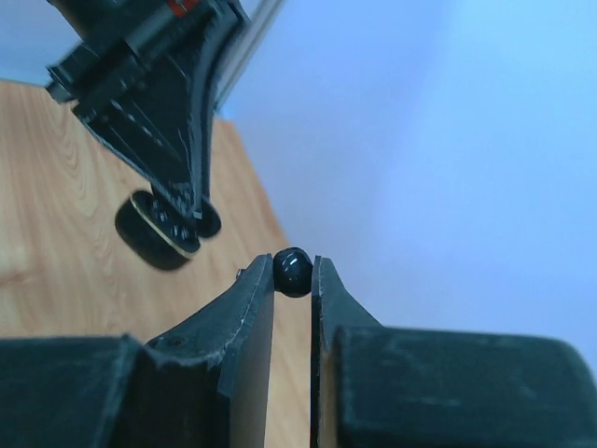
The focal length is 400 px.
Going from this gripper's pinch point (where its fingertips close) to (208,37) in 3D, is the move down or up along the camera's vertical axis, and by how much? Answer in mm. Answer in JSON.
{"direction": "up", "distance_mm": 107}

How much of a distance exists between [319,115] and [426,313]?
1.185ft

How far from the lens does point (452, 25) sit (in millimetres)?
507

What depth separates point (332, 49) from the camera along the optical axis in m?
0.65

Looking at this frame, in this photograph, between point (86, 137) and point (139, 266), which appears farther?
point (86, 137)

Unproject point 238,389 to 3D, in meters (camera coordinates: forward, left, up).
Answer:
(0.073, 0.011, -0.030)

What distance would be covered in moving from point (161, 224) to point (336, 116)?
0.47 m

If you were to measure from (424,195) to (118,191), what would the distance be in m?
0.44

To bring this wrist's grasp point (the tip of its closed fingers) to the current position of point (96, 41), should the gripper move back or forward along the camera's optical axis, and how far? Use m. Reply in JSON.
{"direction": "forward", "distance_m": 0.041}

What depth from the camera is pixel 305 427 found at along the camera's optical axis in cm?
53.7

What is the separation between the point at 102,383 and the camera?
0.110 ft

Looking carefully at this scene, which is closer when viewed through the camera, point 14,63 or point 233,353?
point 233,353

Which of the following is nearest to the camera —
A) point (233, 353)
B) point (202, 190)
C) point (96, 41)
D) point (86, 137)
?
point (233, 353)

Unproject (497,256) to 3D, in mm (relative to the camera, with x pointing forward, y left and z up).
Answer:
(479, -241, -39)

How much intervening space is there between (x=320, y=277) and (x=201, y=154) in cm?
14.3

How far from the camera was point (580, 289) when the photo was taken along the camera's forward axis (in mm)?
420

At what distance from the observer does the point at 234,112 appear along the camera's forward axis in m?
0.84

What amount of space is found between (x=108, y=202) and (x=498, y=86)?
53.2cm

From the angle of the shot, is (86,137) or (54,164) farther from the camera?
(86,137)

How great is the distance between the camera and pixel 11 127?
545 millimetres

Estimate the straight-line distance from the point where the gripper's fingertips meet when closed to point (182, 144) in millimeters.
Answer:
118

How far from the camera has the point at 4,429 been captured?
3.0 centimetres

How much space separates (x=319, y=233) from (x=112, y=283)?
33.0 centimetres

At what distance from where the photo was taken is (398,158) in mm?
570

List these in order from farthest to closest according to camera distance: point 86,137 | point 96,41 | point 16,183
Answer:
point 86,137, point 16,183, point 96,41

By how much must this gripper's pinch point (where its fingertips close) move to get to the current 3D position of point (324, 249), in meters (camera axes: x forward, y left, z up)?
(0.527, -0.048, -0.026)

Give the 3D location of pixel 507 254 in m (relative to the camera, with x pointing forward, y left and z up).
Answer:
(0.471, -0.249, -0.036)
